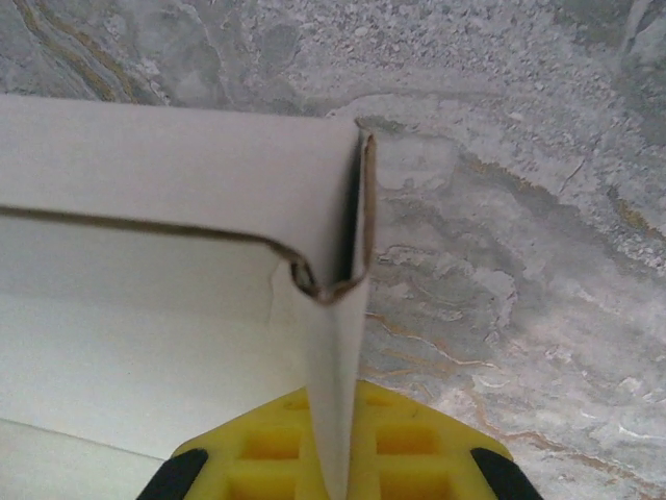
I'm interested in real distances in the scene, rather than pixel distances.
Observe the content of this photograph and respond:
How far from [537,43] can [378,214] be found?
62 mm

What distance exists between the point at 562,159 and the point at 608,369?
0.209ft

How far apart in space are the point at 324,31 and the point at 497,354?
4.22 inches

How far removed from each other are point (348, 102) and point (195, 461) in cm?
9.5

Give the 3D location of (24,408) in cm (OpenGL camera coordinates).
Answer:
(-11.9, -6.1, -15.5)

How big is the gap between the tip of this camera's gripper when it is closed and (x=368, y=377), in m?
0.038

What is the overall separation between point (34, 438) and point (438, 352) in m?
0.162

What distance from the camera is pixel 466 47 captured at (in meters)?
0.109

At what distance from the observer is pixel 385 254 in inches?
4.81

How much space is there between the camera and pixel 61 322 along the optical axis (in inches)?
5.33

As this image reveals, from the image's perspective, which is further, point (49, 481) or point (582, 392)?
point (49, 481)

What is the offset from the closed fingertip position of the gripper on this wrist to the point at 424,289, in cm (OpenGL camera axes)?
(2.6, 2.4, -2.9)

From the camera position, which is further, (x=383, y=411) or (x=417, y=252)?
(x=417, y=252)

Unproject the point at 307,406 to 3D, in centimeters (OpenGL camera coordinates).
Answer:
(-0.5, -3.1, -8.0)

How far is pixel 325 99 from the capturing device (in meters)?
0.116

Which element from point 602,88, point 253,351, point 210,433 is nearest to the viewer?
point 210,433

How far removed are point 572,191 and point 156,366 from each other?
0.139 m

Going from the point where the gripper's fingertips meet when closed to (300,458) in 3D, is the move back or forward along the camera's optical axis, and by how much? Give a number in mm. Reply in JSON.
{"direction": "back", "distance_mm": 31}

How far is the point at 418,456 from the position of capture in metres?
0.061

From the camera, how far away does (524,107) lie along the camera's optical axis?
0.110 m

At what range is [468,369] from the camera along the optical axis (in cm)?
12.5

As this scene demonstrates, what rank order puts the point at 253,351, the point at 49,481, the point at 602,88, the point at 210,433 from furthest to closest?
the point at 49,481 → the point at 253,351 → the point at 602,88 → the point at 210,433

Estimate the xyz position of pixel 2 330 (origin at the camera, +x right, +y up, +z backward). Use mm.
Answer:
(-116, -28, -141)

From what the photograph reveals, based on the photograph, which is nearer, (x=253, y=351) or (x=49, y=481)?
(x=253, y=351)

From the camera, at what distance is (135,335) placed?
13.2 centimetres

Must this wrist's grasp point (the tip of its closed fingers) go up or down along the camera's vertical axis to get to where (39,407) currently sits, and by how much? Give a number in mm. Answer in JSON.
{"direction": "down", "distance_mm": 25}

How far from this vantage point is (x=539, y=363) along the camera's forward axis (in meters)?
0.122
